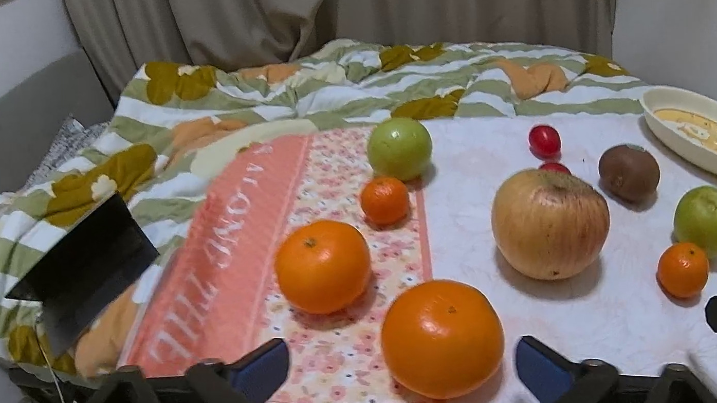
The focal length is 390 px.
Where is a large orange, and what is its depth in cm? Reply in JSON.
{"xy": [442, 334], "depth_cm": 16.3}
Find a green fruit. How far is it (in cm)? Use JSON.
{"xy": [399, 146], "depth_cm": 29.4}
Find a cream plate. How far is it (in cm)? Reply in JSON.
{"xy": [656, 99], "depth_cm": 38.5}
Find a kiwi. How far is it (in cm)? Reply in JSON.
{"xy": [630, 174], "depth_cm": 26.0}
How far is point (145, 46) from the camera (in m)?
1.10
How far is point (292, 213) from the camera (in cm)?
30.7
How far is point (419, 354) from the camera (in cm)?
16.3
